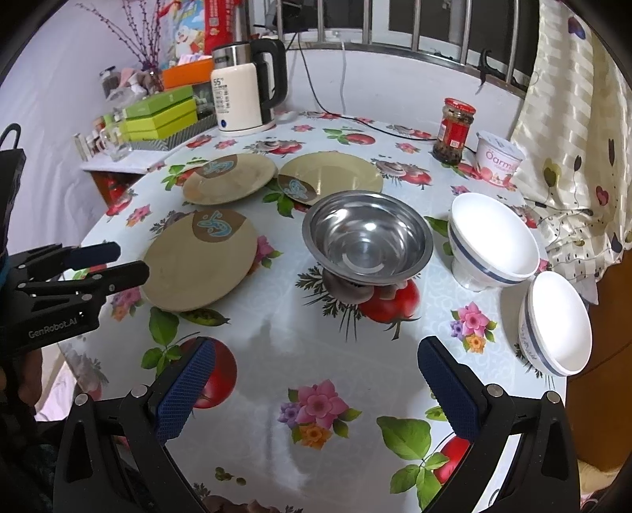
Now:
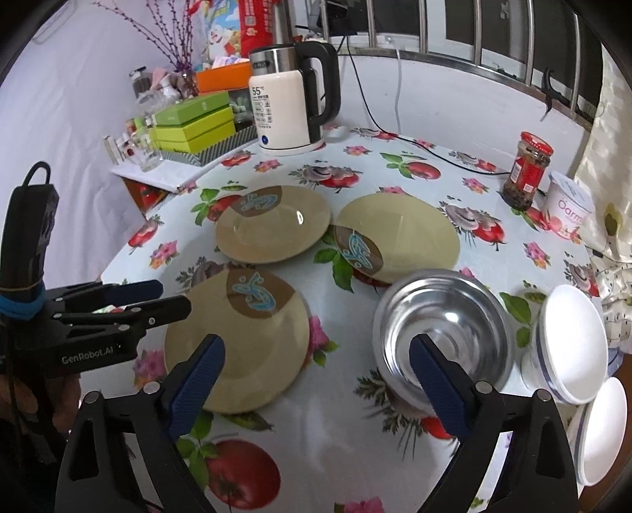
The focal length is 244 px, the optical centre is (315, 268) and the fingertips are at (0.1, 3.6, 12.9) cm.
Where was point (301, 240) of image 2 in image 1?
[251, 186]
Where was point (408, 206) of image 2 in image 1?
[340, 158]
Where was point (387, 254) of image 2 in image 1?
[320, 191]
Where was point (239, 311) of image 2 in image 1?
[202, 239]
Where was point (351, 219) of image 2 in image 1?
[292, 170]
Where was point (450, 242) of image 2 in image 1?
[375, 180]
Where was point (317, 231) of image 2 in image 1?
[264, 180]
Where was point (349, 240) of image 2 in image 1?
[290, 183]
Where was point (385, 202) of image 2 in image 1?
[320, 157]
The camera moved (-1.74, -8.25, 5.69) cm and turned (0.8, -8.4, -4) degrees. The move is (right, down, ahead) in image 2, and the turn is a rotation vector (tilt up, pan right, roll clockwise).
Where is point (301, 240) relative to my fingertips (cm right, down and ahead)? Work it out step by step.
Match in image 1: (251, 186)
Lens distortion: too large to triangulate
Depth by eye ~ 27.5 cm
Right of the camera = (x - centre x) * depth / focal length = (301 - 315) * 27.5 / 244 = -1.6 cm
Down from the camera = (y - centre y) * depth / focal length = (240 - 268) * 27.5 / 244 = -3.2 cm
From the fingertips = (right, down, depth) - fingertips = (-1.6, -3.2, 27.5) - (0.1, 3.6, 12.9) = (-1.7, -6.8, 14.6) cm
Between the fingers? no
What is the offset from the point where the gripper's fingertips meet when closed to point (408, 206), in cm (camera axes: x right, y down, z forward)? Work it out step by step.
Match in image 1: (340, 158)
Lens distortion: too large to triangulate
Depth by eye ~ 29.6 cm
Right of the camera ~ 12.3 cm
Down from the camera ~ -8.2 cm
From the fingertips = (right, down, depth) - fingertips = (12.3, -8.2, 29.6) - (0.1, 3.6, 12.9) = (12.2, -11.8, 16.7) cm
Between the fingers? no
